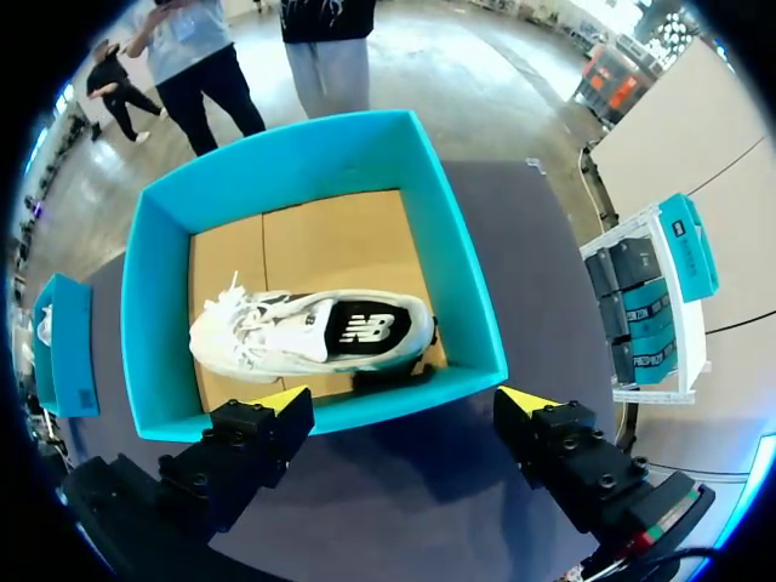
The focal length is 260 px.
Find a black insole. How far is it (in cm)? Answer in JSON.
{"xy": [365, 327], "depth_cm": 20.8}
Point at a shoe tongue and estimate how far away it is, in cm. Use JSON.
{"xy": [300, 332], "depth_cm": 19.7}
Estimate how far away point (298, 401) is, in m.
0.100
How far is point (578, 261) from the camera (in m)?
0.395
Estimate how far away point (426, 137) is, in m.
0.229
